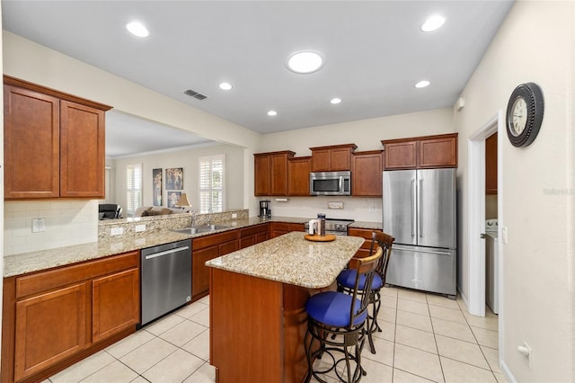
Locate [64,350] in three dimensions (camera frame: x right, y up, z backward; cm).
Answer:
(-181, -129, -191)

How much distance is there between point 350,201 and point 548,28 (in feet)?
11.2

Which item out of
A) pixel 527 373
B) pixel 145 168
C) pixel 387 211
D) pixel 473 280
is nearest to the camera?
pixel 527 373

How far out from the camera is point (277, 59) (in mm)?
2439

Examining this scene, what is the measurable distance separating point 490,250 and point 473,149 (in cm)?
130

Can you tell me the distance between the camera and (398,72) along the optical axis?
106 inches

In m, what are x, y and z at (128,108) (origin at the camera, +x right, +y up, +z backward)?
(-1.93, 1.01, -2.87)

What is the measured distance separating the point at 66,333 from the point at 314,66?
10.9 ft

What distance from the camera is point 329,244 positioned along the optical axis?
7.74 feet

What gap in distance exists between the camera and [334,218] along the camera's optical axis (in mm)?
4699

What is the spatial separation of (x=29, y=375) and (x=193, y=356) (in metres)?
1.14

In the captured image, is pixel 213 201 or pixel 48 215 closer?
pixel 48 215

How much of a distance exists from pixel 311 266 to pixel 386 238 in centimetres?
105

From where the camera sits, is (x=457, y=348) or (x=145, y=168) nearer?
(x=457, y=348)

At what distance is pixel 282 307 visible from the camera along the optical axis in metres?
1.47

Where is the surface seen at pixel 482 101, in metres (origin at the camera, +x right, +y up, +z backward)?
(1.97, 0.91, -2.37)

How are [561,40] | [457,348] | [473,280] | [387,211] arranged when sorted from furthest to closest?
[387,211]
[473,280]
[457,348]
[561,40]

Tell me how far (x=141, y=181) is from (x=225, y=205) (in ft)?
13.1

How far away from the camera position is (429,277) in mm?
3340

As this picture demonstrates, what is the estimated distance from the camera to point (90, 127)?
233 centimetres

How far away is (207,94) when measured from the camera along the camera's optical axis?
3.29m

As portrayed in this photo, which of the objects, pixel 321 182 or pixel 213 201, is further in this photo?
pixel 213 201

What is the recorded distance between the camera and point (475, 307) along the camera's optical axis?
2787 mm
